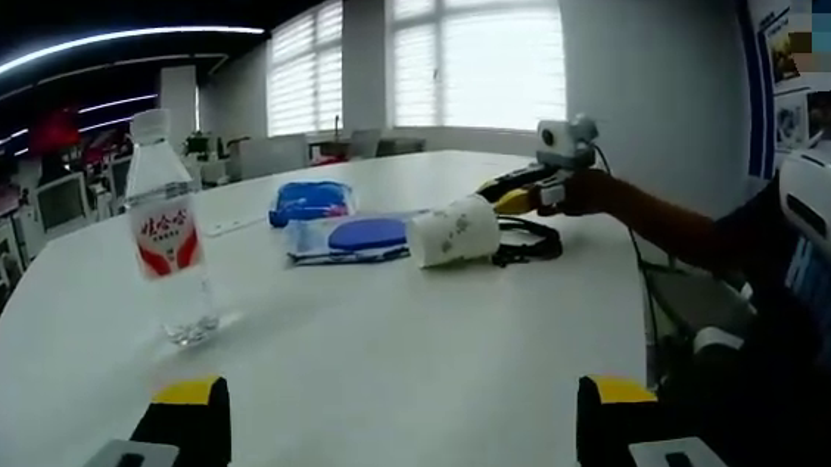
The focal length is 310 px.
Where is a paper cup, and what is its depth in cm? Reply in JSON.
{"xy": [457, 232], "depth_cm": 30.7}
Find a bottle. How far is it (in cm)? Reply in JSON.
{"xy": [159, 186], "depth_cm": 15.2}
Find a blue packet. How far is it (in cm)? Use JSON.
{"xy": [301, 201], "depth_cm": 49.0}
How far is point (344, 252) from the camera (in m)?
0.352
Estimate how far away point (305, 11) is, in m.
3.187
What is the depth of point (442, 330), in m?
0.226
